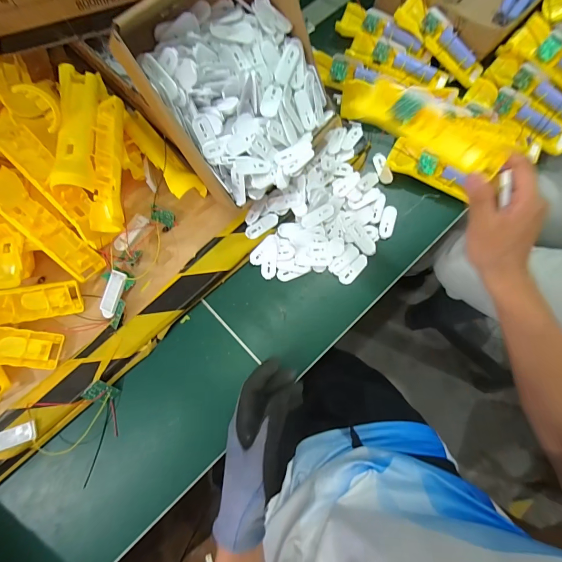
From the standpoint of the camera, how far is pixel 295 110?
1.357 ft

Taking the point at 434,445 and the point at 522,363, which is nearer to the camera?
the point at 522,363

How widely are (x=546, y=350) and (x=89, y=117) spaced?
0.60 metres

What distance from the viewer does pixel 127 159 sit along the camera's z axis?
1.329 feet

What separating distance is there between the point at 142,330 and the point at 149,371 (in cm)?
5.4

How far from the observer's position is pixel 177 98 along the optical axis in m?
0.34

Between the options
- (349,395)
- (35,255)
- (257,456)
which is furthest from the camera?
(349,395)

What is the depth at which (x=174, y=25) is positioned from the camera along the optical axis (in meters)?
0.35

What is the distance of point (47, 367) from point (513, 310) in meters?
0.54

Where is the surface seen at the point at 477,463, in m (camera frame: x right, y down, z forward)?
(0.643, 0.599, 1.058)

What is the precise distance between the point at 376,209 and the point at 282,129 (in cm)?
17.2

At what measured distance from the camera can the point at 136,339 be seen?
15.54 inches

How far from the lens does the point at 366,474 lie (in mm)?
397

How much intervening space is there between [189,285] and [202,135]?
184mm

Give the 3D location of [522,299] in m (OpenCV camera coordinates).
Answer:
(0.257, 0.020, 0.350)

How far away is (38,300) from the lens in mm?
377

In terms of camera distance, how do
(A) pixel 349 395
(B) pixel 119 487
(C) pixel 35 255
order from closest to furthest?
(B) pixel 119 487
(C) pixel 35 255
(A) pixel 349 395

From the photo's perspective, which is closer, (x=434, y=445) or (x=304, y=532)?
(x=304, y=532)

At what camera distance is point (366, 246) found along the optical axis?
44.7 centimetres

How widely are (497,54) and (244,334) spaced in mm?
604

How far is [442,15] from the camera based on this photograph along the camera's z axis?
1.657 ft

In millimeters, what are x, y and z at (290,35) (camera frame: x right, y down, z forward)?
(11, -301, 399)

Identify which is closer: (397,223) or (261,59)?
(261,59)
